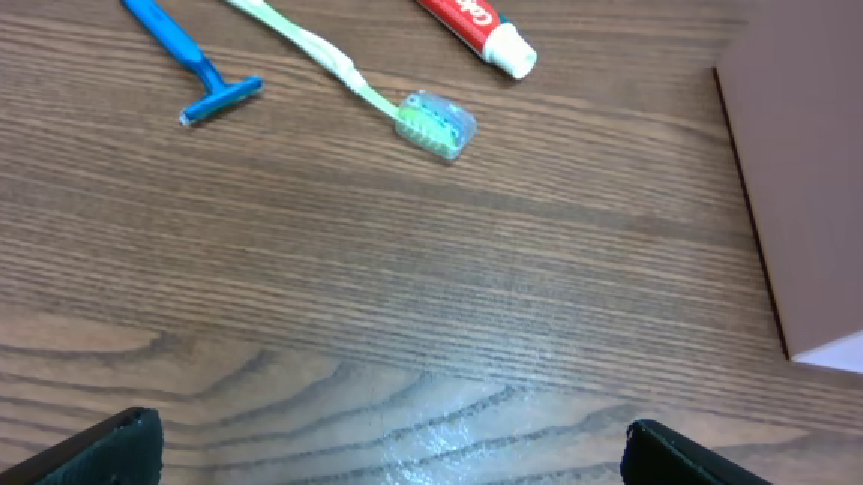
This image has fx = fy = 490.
right of the claw: the blue razor? Return a boolean. Answer: False
fingertips to the toothpaste tube under 0.1 metres? Return a boolean. Answer: False
What is the current distance between the fingertips and the green-white toothbrush? Answer in meters. Use a full sentence. Answer: Measured from the fingertips, the green-white toothbrush is 0.170 metres away.
How much reach is still needed along the approach axis to get level with the blue razor? Answer in meters. Use a full sentence. Answer: Depth-wise, along the approach, the blue razor lies in front of the fingers by 0.170 metres.
Determine the vertical component, in the gripper camera image, of the blue razor's offset from the gripper's pointing line. Answer in meters. Use a full sentence. Answer: Measured in the wrist cam image, the blue razor's vertical distance from the end effector's aim line is 0.044 metres up.
